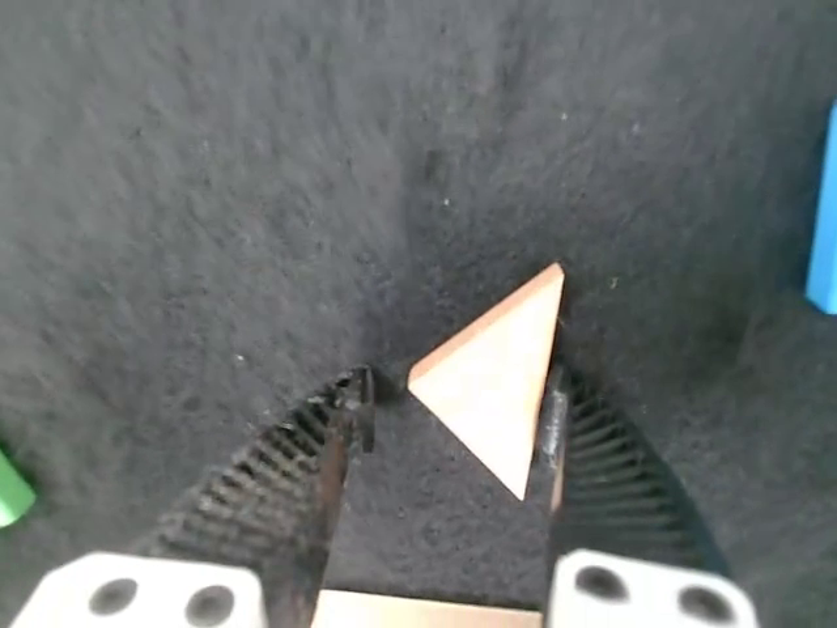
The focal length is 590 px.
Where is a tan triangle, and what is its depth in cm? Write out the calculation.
Pixel: (480, 382)
Edges: (421, 360), (544, 382)
Span in pixels = sqrt((544 - 421)^2 + (382 - 360)^2) = 125 px
True span ≈ 2.5 cm
Distance from the camera = focal length * true span / span in pixels = 590 * 2.5 / 125 = 11.8 cm
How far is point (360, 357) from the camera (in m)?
0.123
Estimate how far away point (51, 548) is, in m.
0.152
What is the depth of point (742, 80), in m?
0.096
